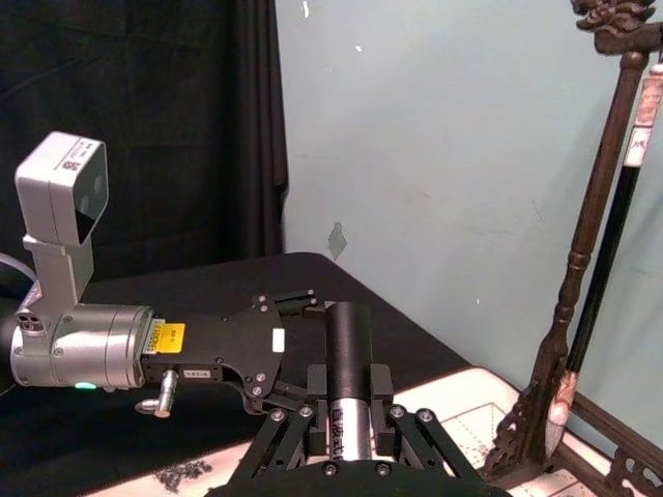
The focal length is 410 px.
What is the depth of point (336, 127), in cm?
72.8
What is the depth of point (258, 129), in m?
0.894
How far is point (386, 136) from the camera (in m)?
0.606
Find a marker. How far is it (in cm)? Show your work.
Pixel: (348, 377)
Edge pixels: (327, 381), (370, 381)
Span in pixels = 370 - 327 = 43 px
Real span ≈ 1.7 cm
Distance = focal length · real span / span in pixels = 410 · 1.7 / 43 = 16.2 cm
